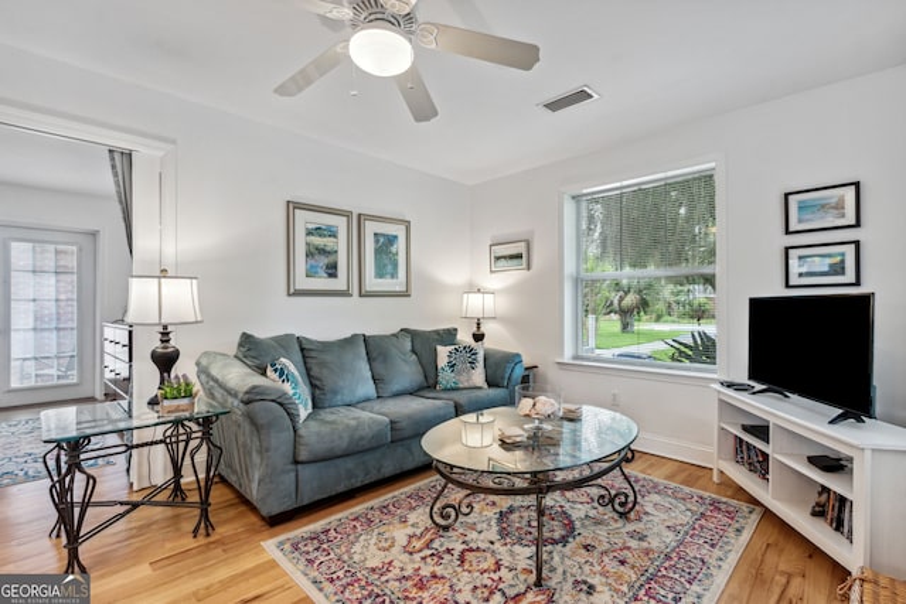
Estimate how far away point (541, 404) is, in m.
2.414
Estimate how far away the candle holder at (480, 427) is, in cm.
232.4
